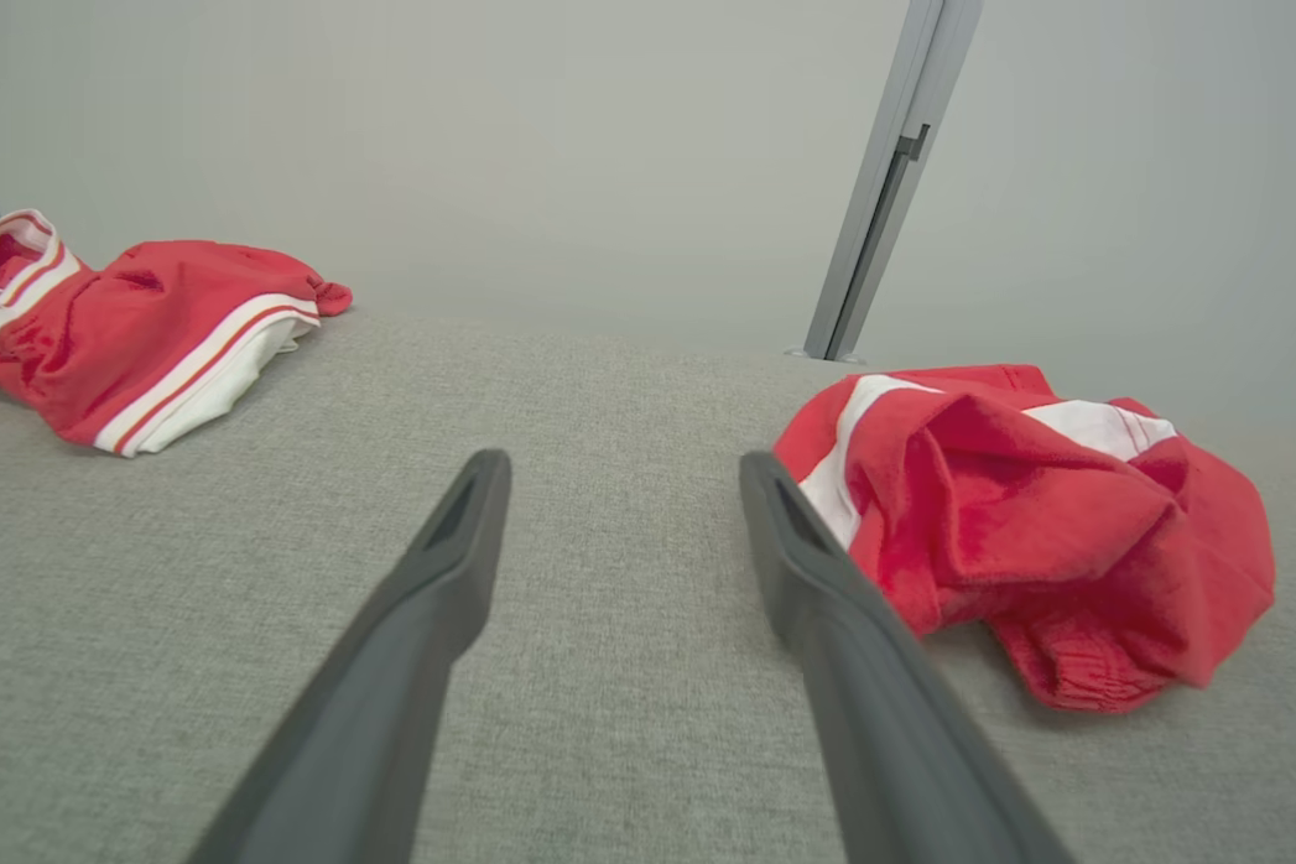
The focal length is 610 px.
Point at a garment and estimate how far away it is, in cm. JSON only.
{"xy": [1037, 518], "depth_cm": 18.9}
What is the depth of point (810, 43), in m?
0.568
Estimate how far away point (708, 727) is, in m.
0.186
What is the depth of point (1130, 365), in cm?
74.0
